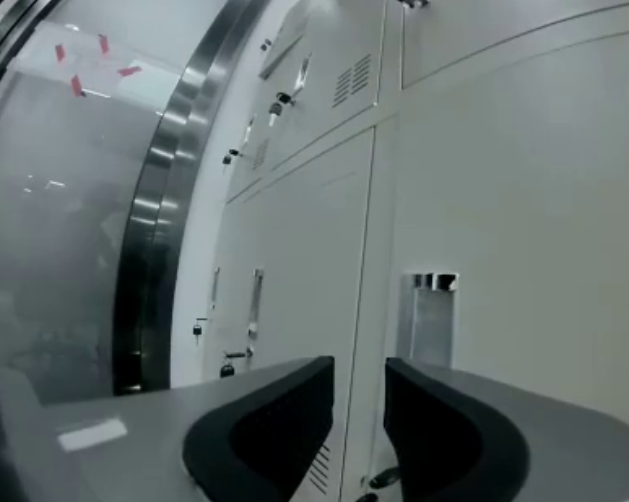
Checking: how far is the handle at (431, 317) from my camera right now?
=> 15.1 cm
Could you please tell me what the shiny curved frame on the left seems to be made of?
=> Polished metal
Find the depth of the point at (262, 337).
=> 35.5 cm
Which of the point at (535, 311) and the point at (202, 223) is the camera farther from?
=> the point at (202, 223)
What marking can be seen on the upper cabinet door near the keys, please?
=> Rows of short slanted slots
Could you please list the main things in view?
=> Cabinets, handles, keys, glass panel, gripper
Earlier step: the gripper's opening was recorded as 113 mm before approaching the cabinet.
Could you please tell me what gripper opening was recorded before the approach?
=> The recorded gripper opening was 113 mm.
